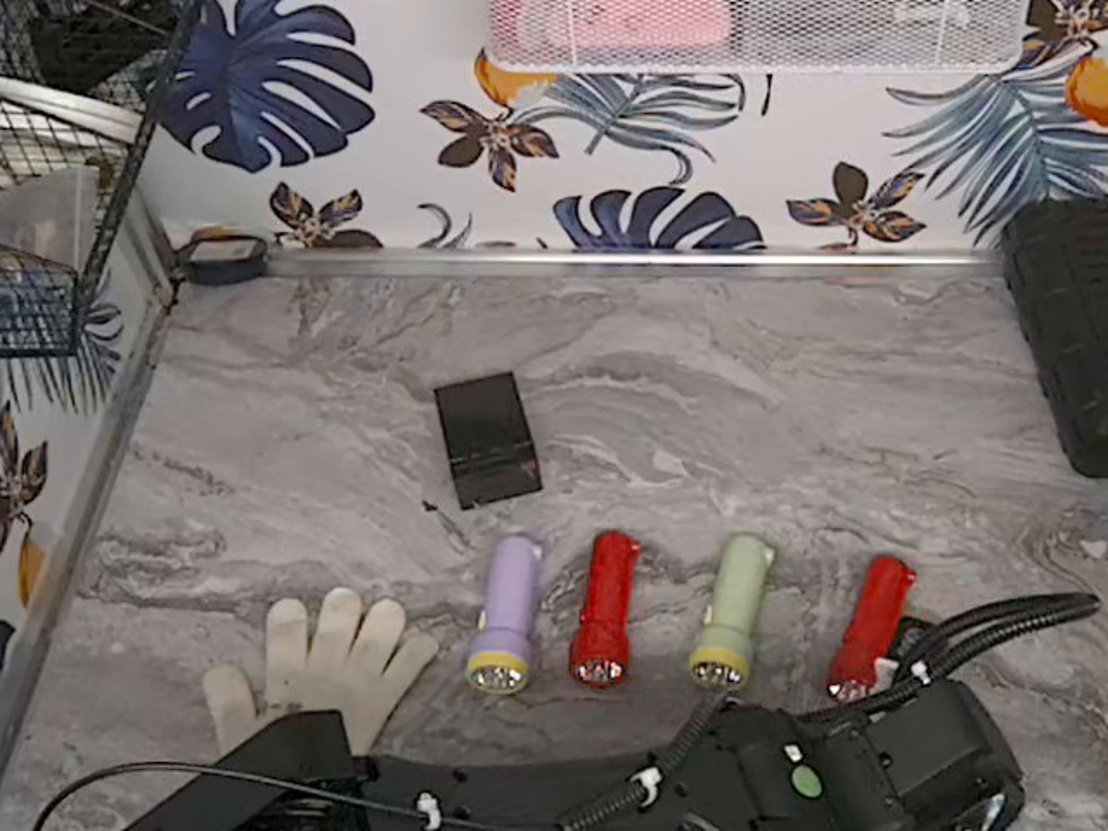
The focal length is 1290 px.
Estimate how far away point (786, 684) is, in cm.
96.9
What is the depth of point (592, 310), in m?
1.206
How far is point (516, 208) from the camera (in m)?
1.245
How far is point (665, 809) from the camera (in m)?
0.539
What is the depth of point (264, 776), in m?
0.467
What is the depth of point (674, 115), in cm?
116.0
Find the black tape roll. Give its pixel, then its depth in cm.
(212, 255), 123.2 cm
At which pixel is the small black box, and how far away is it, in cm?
(483, 423), 107.4 cm
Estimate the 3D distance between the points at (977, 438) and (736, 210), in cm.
32.6
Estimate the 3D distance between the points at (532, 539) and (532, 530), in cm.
2.6
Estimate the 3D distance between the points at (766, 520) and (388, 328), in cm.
40.4
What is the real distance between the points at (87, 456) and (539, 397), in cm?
41.1
